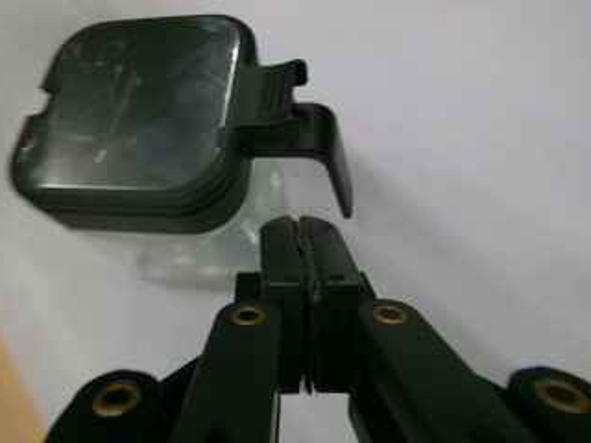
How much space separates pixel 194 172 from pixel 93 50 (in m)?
0.066

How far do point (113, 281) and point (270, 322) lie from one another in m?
0.150

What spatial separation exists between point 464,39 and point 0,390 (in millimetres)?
300

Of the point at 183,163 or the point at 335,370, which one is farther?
the point at 183,163

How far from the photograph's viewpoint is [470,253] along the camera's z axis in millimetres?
182

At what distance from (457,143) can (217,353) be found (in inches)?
7.07

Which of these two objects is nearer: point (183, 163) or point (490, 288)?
point (183, 163)

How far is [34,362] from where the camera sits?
180 millimetres

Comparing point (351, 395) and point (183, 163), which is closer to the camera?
point (351, 395)

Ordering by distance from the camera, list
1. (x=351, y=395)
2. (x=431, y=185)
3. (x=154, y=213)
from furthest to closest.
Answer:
(x=431, y=185) → (x=154, y=213) → (x=351, y=395)

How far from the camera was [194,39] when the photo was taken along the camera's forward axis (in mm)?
129

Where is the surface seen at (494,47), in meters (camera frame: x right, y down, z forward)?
(0.107, -0.095, 0.226)

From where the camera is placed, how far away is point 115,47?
131 mm

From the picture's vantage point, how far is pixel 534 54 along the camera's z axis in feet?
0.727

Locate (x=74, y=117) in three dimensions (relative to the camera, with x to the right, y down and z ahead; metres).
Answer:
(-0.070, -0.033, 0.120)

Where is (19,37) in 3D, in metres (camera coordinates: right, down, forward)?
(-0.204, -0.136, 0.277)

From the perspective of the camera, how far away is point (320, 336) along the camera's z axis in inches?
3.11

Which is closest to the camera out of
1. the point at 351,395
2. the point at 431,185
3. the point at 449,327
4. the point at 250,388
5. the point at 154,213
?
the point at 250,388

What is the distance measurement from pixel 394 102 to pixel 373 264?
0.091m

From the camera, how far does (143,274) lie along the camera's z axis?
19.2cm

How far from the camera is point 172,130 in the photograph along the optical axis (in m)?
0.115

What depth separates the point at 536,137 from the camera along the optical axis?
0.202m

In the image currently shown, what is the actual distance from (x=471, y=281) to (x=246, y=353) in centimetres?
14.1
